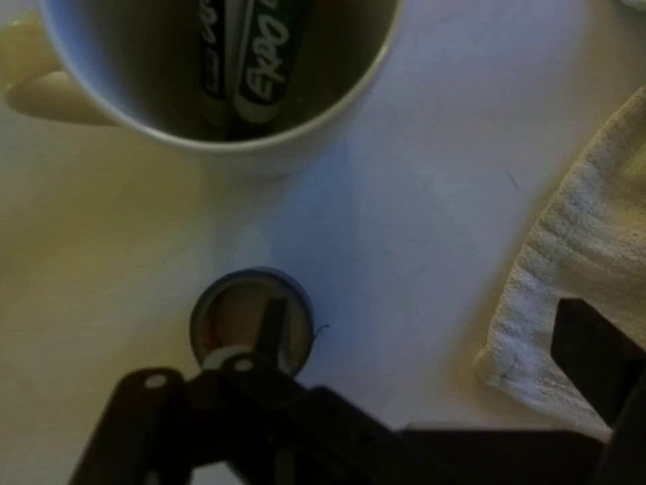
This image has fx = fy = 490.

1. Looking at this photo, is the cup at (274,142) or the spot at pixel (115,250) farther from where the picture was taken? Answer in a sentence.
Out of the cup at (274,142) and the spot at pixel (115,250), the one further from the camera is the spot at pixel (115,250).
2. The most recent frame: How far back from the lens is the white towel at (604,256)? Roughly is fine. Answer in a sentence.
The distance from the camera to the white towel at (604,256) is 204 millimetres.
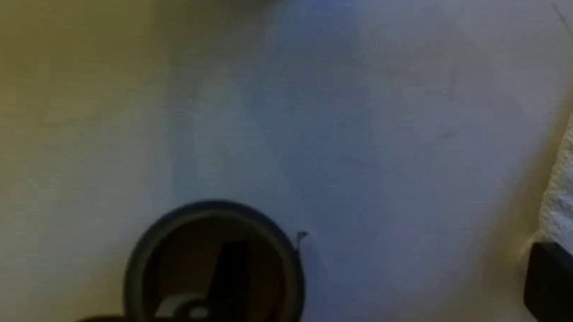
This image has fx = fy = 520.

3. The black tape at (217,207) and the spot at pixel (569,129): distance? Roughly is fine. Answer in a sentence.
The 3D distance between the black tape at (217,207) and the spot at pixel (569,129) comes to 115 millimetres.
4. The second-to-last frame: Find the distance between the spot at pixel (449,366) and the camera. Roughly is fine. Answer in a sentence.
The distance between the camera and the spot at pixel (449,366) comes out to 211 millimetres.
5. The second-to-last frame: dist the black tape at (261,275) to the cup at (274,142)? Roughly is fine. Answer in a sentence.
Going straight from the black tape at (261,275) to the cup at (274,142) covers 96 millimetres.
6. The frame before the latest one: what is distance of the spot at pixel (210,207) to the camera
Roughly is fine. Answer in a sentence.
As far as I can tell, the spot at pixel (210,207) is 212 millimetres from the camera.
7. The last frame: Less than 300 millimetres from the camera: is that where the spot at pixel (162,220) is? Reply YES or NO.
YES
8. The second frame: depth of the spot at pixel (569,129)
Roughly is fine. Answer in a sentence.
The depth of the spot at pixel (569,129) is 169 millimetres.
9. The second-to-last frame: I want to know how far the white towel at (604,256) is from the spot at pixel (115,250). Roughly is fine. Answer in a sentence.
A string stretched from the white towel at (604,256) to the spot at pixel (115,250) would measure 205 millimetres.
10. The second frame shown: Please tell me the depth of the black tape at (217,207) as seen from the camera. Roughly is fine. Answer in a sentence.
The black tape at (217,207) appears at a camera distance of 156 millimetres.
